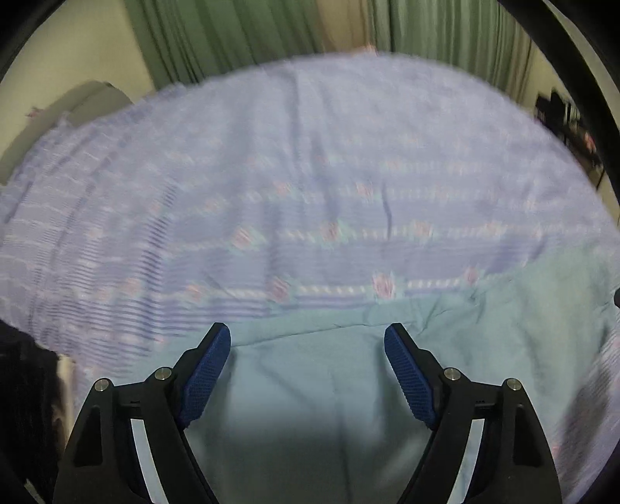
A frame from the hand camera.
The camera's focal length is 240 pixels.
Tell me the distance from the camera to the surface at (396, 102). Answer: about 37.1 centimetres
Is distance camera to the surface at (285, 269) smaller than 10 centimetres? True or false? Answer: false
How far does the surface at (242, 91) lie from the point of view of this shot? Answer: about 51.1 centimetres
Estimate how far from the lens the surface at (264, 466) is. Answer: about 10.6 centimetres
Compute the depth difference, the surface at (273, 100) minus the surface at (321, 187). Answer: about 15.9 centimetres
Depth of the surface at (488, 353) from the viewer? Answer: about 14.3 centimetres
